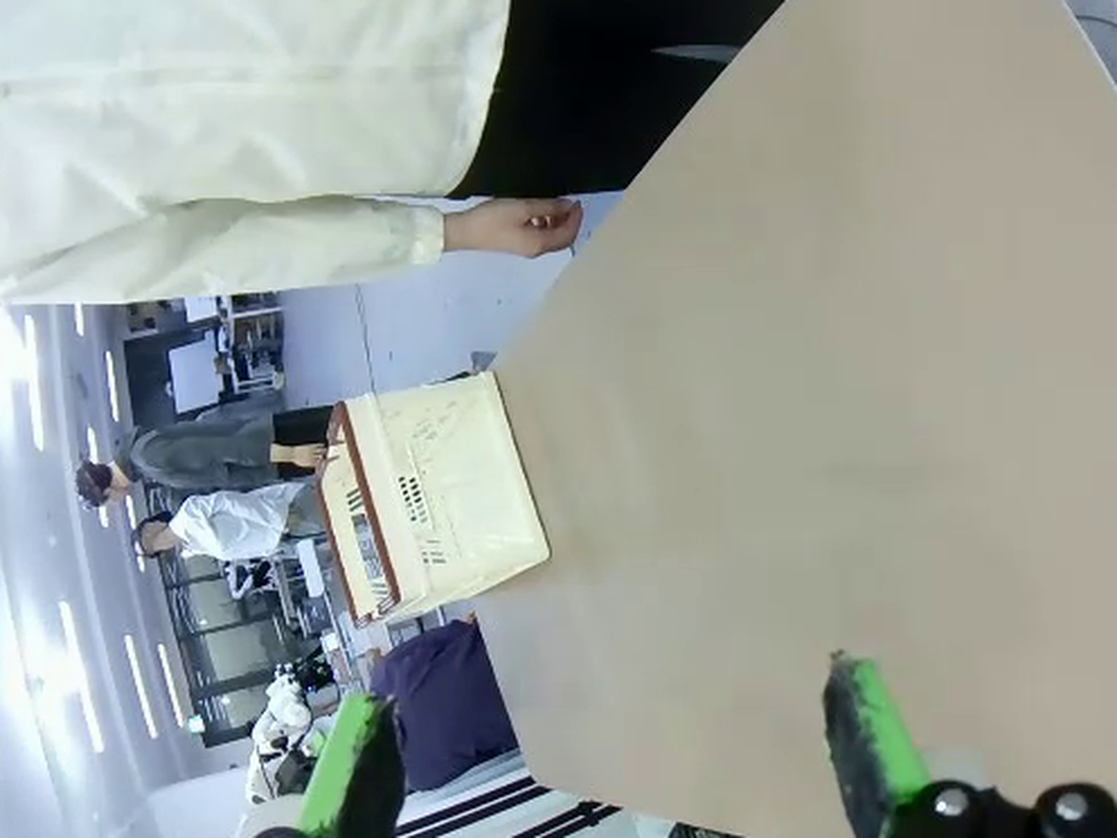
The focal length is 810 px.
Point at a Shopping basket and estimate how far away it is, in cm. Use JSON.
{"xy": [433, 496], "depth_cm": 96.0}
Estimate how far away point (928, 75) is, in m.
0.399
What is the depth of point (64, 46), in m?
0.487
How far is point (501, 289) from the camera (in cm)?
328.0
